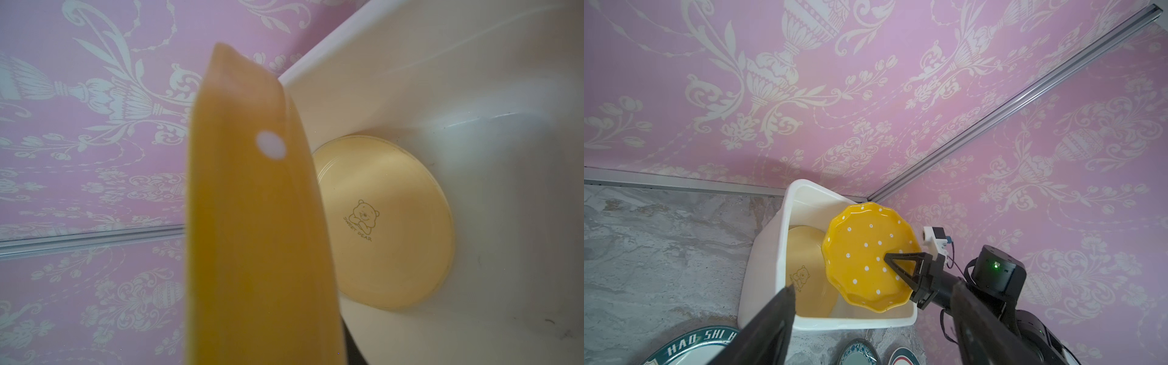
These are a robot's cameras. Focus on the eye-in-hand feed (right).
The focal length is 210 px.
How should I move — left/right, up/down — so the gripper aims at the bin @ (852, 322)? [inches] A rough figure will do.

left by 1 in / down by 9 in

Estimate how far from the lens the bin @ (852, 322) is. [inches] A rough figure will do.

12 in

